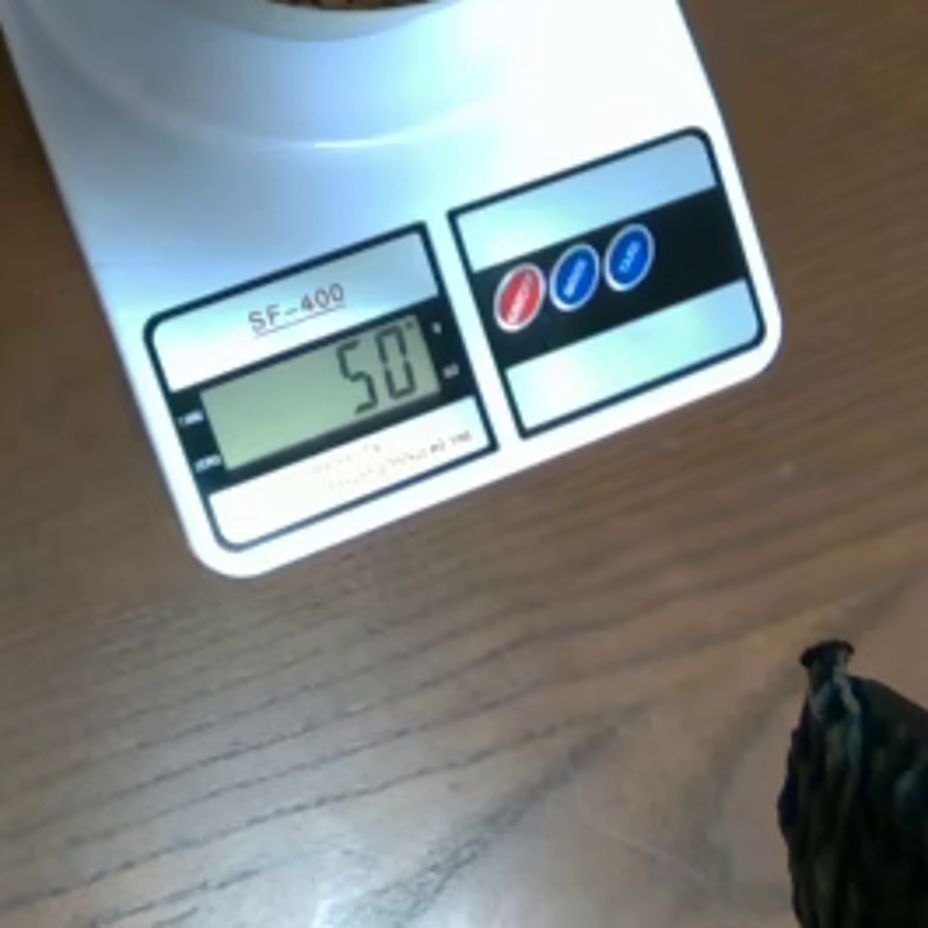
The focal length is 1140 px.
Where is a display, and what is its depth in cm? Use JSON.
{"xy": [358, 376], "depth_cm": 25.7}
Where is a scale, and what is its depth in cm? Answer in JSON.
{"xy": [411, 218], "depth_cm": 25.8}
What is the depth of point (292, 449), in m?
0.254
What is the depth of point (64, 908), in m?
0.254
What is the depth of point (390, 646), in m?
0.271
